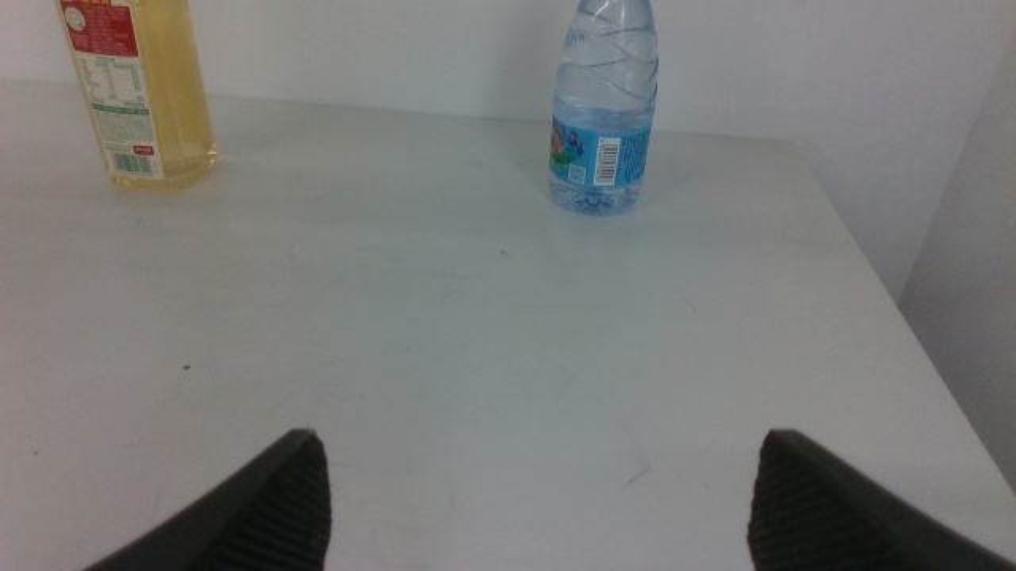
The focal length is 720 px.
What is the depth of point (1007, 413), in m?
0.528
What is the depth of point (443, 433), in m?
0.305
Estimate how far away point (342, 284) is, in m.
0.397
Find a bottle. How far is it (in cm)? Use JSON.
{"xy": [605, 94], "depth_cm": 44.0}
